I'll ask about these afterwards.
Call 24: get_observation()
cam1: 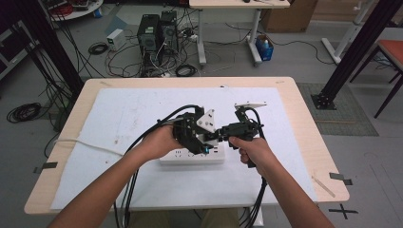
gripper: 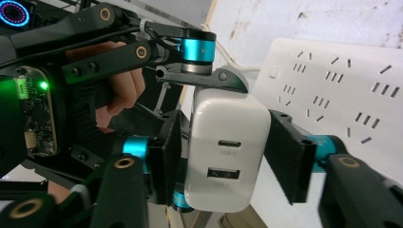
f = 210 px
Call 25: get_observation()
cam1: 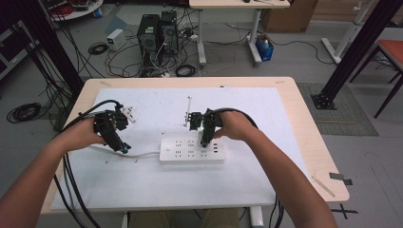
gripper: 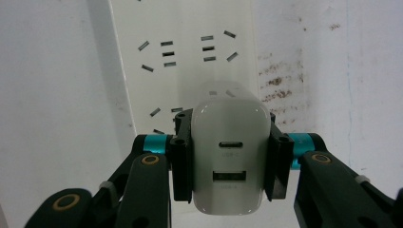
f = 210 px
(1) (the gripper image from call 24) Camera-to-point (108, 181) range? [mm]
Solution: 72 millimetres.
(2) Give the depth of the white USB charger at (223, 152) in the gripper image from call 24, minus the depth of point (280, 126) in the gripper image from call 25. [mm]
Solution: -92 millimetres.
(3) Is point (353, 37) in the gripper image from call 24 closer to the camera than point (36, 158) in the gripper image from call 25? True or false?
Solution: False.
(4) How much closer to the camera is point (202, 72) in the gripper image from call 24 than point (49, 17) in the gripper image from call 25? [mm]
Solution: 65 millimetres.
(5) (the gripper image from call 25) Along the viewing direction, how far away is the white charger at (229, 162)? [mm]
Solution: 83 millimetres.
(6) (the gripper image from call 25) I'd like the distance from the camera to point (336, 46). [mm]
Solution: 159 millimetres.
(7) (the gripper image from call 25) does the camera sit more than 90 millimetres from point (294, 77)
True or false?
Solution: True.
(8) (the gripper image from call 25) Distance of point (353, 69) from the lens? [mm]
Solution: 163 millimetres.
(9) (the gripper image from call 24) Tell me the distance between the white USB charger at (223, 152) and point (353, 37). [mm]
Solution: 216 millimetres.
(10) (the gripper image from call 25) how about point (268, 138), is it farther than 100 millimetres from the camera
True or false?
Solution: False.
